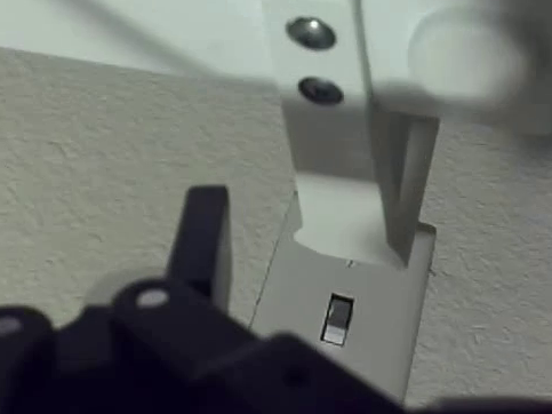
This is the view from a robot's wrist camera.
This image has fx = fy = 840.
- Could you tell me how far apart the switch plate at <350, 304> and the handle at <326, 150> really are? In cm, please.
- 21.4 cm
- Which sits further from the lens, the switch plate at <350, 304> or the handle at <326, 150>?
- the switch plate
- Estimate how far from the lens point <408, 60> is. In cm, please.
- 17.2 cm
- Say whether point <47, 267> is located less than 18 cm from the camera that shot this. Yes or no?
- no
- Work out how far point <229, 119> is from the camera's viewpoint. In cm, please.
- 44.5 cm
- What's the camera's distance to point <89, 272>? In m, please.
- 0.402 m
